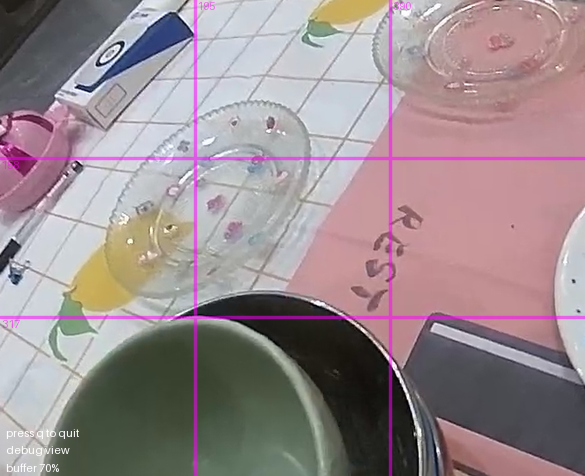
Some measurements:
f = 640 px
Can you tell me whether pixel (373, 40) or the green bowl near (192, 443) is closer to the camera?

green bowl near (192, 443)

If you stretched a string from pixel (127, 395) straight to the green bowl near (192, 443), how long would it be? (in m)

0.024

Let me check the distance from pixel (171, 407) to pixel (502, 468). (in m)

0.132

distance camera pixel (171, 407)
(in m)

0.179

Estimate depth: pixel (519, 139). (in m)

0.320

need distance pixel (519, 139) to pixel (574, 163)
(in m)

0.034

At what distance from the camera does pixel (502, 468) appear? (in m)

0.229

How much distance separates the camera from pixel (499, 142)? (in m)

0.325

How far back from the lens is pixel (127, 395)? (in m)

0.177

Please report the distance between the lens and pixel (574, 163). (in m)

0.296

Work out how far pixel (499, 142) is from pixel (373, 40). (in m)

0.132

